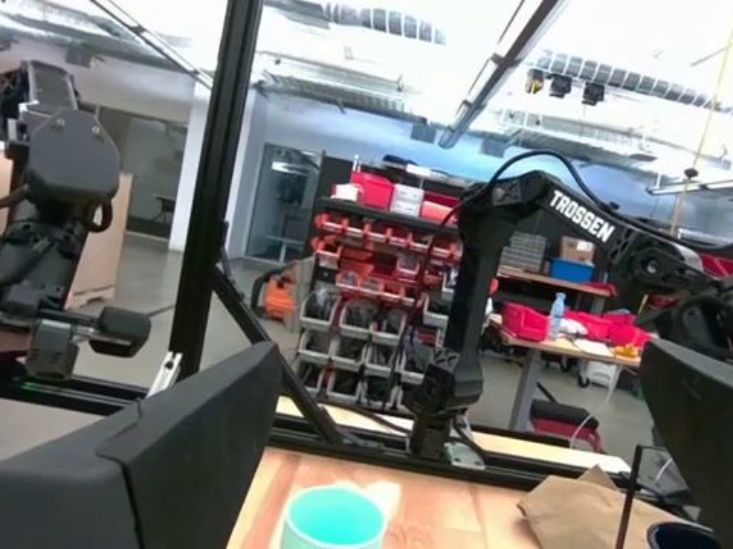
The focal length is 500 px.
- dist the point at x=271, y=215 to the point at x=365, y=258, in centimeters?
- About 295 centimeters apart.
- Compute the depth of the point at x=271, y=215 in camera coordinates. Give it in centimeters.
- Looks like 506 centimeters.
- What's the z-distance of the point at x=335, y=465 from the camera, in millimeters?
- Depth: 674 millimeters.
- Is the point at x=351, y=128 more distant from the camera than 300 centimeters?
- yes
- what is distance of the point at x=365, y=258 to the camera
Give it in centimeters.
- Close to 231 centimeters.
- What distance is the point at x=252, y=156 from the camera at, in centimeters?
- It's roughly 505 centimeters from the lens.
